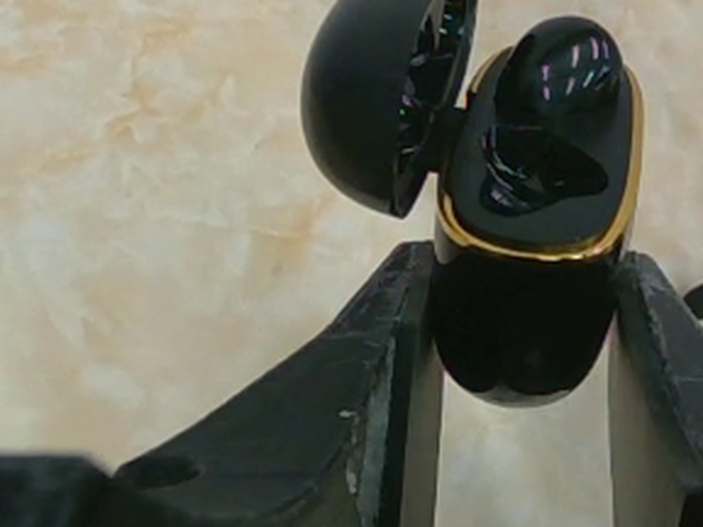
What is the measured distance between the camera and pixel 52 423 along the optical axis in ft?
1.425

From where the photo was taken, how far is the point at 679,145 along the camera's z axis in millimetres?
705

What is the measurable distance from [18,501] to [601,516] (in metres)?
0.517

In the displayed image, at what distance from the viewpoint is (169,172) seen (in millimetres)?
512

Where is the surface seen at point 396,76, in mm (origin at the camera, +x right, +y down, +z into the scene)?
(5, -20, 110)

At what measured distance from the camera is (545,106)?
0.119 metres

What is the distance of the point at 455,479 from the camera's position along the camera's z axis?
496mm

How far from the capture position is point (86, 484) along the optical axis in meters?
0.043

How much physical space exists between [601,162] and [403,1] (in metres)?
0.029

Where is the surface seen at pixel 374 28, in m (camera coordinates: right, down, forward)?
(0.003, -0.025, 0.112)

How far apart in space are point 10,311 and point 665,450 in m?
0.400

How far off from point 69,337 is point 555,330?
36.0cm

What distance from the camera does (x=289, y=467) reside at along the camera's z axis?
0.257 feet

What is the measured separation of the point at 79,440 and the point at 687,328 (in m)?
0.360

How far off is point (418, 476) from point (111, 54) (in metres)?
0.452

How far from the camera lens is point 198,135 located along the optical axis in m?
0.530

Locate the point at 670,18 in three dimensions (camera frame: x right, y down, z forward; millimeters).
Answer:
(248, -190, 781)

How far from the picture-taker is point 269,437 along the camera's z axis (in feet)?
0.278
